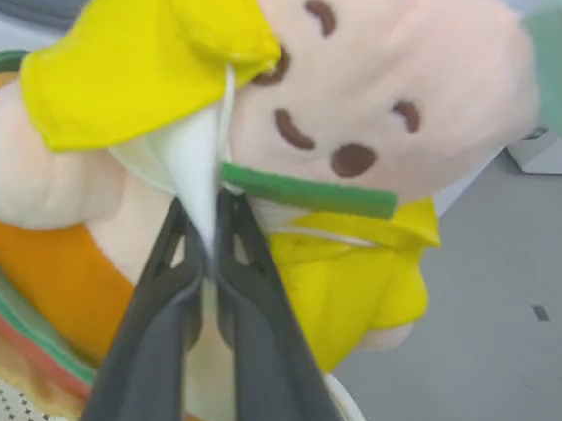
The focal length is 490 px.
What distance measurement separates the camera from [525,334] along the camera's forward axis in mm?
625

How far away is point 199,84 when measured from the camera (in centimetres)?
9.0

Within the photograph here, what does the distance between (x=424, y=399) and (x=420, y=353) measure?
1.98 inches

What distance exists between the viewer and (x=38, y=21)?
25.5 centimetres

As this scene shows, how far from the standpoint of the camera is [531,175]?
0.807 metres

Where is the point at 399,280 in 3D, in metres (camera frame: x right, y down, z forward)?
(0.029, 0.017, 0.127)

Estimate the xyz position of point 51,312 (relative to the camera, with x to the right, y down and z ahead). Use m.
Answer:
(-0.055, 0.025, 0.113)

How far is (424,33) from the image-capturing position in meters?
0.092

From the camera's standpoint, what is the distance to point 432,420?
0.528 metres

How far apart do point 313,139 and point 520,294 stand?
645 millimetres

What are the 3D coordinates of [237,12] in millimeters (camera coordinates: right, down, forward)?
(-8, -38, 90)

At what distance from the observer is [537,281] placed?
68.0 centimetres

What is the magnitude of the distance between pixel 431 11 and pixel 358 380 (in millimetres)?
489

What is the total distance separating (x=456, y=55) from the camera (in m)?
0.095

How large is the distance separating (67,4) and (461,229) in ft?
1.949

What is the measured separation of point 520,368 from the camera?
594 mm
